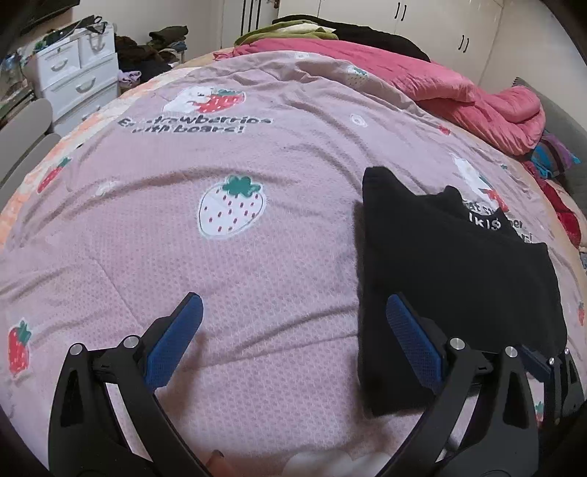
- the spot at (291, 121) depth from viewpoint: 31.2 cm.
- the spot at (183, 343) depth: 8.7 cm.
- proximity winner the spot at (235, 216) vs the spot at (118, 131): The spot at (235, 216).
